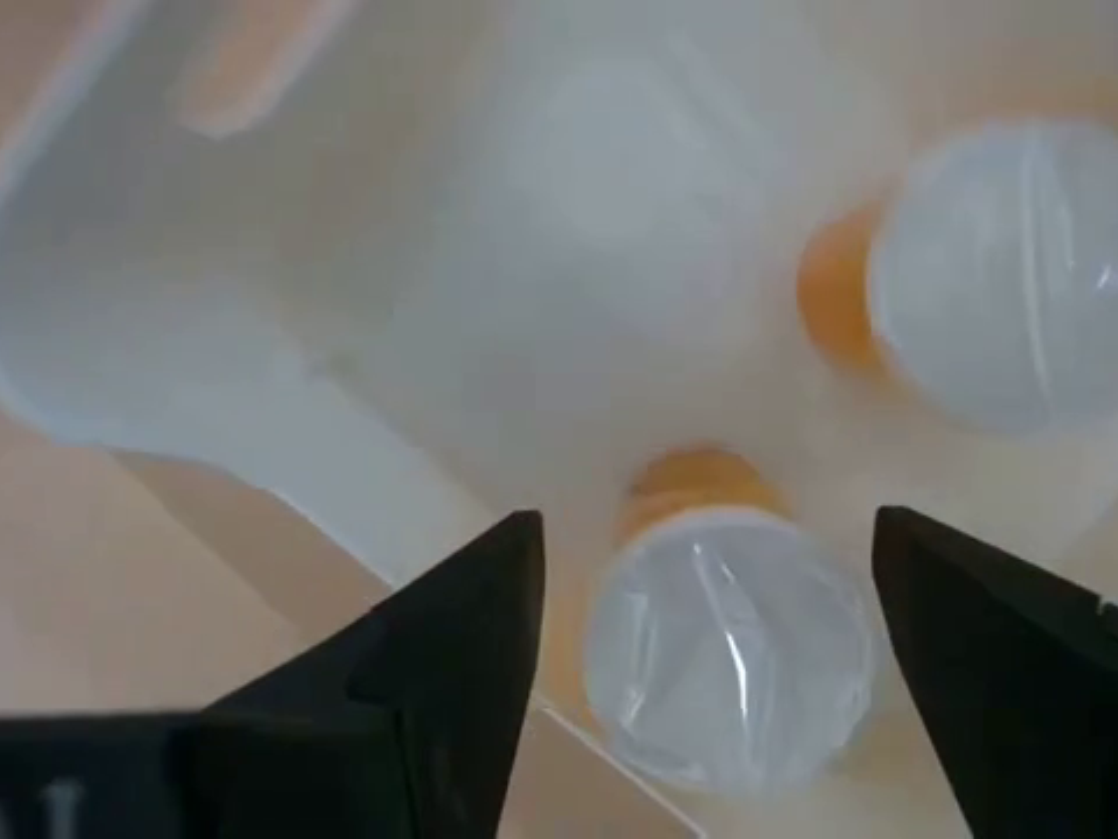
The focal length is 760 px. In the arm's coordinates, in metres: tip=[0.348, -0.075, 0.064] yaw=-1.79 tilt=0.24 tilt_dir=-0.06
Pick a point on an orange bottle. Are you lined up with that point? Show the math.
Orange bottle: pixel (723, 630)
Going straight down, the gripper lands at: (718, 546)
Offset right in the picture ~ 0.001 m
Offset up in the picture ~ -0.012 m
Picture right, in the arm's axes = (cos(yaw), sin(yaw)) = (cos(-1.79), sin(-1.79)) = (-0.217, -0.976)
Picture up, in the arm's axes = (-sin(yaw), cos(yaw)) = (0.976, -0.217)
Move = offset right * picture right + offset up * picture up = 0.001 * (-0.217, -0.976) + (-0.012) * (0.976, -0.217) = (-0.012, 0.002) m
New position = tip + move = (0.348, -0.075) + (-0.012, 0.002) = (0.336, -0.073) m
Distance to move = sqrt((-0.012)**2 + 0.002**2) = 0.012 m
Lined up (within 0.02 m)? 0.012 < 0.02, so yes
